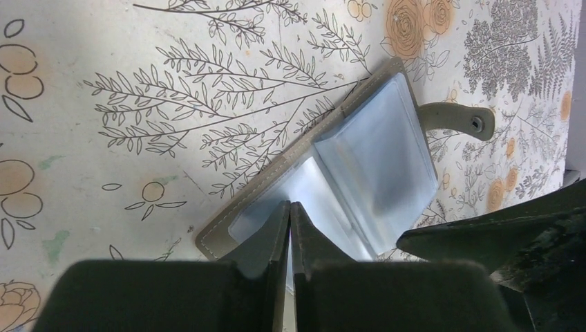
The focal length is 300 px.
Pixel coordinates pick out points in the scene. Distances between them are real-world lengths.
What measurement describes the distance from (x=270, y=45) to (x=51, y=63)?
0.274ft

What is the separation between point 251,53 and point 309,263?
0.099 m

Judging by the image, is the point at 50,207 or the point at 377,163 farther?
the point at 377,163

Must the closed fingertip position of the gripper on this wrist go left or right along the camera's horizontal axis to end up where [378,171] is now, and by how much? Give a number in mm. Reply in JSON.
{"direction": "right", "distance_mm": 53}

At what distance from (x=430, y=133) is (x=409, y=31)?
0.075 metres

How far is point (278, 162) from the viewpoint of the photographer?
0.492ft

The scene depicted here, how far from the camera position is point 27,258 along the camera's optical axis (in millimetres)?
98

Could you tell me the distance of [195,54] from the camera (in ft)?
0.392

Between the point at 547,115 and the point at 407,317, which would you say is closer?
the point at 407,317

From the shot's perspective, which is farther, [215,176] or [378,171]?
[378,171]

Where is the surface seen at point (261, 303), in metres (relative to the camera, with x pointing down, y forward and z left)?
(0.023, 0.051, 0.006)

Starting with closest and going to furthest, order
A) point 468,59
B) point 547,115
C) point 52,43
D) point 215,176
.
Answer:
point 52,43
point 215,176
point 468,59
point 547,115

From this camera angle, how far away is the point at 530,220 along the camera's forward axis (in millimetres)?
139

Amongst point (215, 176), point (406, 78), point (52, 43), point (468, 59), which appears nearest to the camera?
point (52, 43)

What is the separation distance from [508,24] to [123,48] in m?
0.321

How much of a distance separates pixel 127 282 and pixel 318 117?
0.452 feet

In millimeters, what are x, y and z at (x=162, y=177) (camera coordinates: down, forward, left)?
(3, 119, 53)

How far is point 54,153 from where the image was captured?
9.8 centimetres

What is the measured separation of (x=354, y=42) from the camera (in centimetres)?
16.7

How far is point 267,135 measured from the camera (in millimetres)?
144

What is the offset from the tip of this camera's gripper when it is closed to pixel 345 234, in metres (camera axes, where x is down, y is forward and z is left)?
(0.021, 0.030, -0.033)

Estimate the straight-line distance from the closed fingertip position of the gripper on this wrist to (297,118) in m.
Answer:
0.045

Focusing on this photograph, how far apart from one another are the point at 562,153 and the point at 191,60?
0.523 meters

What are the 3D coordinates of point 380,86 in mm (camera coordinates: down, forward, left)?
(-50, 181, -52)

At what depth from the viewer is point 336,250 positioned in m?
0.085

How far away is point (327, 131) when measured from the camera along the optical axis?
6.46 inches

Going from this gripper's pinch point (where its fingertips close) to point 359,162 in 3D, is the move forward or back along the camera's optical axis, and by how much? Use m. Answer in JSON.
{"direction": "forward", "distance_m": 0.021}
